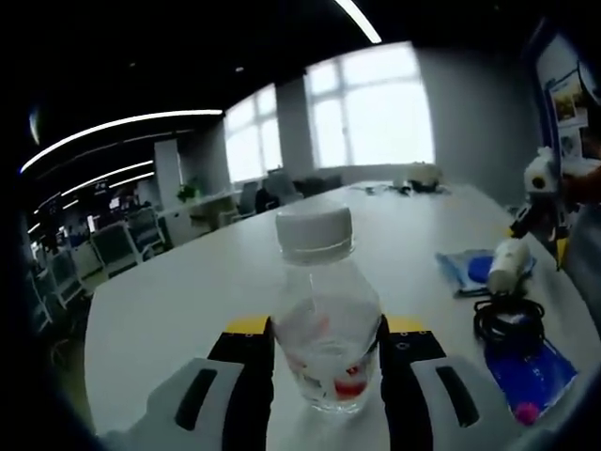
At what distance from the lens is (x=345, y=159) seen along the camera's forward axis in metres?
2.667

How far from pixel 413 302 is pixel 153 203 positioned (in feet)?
18.660

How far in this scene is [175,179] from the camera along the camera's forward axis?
416.3 centimetres

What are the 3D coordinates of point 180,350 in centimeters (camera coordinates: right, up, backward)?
(-19.8, -16.8, -19.1)

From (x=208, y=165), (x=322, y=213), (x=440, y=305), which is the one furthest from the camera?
(x=208, y=165)

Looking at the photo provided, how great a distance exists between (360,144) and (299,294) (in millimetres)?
2734

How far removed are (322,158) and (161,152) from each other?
4.539 metres

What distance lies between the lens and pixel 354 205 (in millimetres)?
936

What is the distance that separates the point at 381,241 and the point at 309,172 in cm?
271.9

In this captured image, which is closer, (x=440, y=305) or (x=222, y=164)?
(x=440, y=305)

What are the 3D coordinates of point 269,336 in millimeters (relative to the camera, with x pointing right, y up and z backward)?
(-25, -52, -87)

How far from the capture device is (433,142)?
192.2 cm

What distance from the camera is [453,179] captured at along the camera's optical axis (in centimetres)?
193.1

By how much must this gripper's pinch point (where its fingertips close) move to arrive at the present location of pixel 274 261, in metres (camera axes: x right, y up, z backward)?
(-0.105, -0.019, -0.327)

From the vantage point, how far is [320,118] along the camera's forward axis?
8.693ft

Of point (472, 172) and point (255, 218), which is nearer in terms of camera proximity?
point (255, 218)

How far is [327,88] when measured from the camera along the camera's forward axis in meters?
2.402

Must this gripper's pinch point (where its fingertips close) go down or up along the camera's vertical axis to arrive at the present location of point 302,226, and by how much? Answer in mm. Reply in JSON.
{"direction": "up", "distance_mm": 52}

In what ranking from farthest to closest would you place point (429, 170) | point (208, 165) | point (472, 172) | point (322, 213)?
point (208, 165)
point (472, 172)
point (429, 170)
point (322, 213)

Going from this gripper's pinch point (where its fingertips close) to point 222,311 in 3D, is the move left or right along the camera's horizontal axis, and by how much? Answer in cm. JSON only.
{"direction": "left", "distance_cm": 16.2}

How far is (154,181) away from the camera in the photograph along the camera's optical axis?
372.2 centimetres

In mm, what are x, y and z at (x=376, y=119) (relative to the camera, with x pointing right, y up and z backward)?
(719, 1455, -2237)

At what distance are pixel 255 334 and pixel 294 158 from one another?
327.1 cm

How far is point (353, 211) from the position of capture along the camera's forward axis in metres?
0.816

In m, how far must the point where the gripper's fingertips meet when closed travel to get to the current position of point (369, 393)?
0.116

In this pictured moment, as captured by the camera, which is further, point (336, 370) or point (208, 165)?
point (208, 165)

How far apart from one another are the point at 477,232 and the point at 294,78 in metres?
3.431
